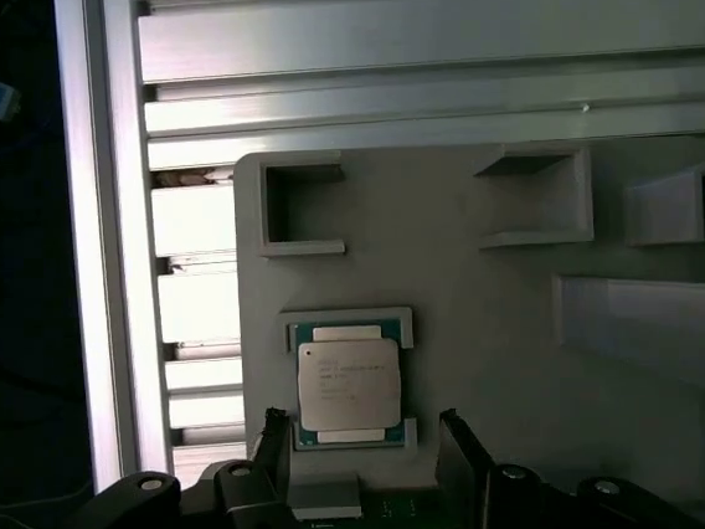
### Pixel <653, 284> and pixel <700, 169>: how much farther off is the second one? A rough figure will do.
0.03 metres, approximately.

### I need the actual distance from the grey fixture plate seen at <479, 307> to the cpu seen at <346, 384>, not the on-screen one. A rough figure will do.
Roughly 0.07 metres.

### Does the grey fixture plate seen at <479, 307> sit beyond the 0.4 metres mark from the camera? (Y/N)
N

